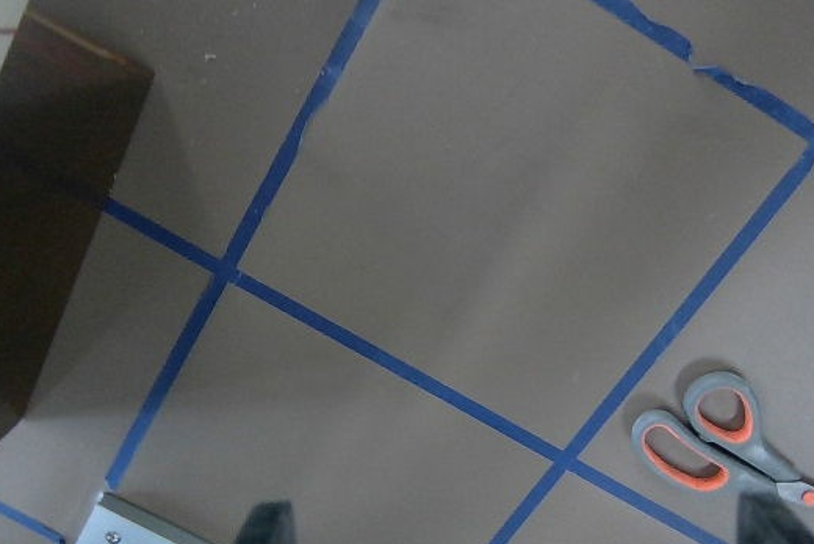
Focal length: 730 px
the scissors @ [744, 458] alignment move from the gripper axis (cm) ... right 16.0, then down 9.6
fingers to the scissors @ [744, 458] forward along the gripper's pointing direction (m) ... 0.274
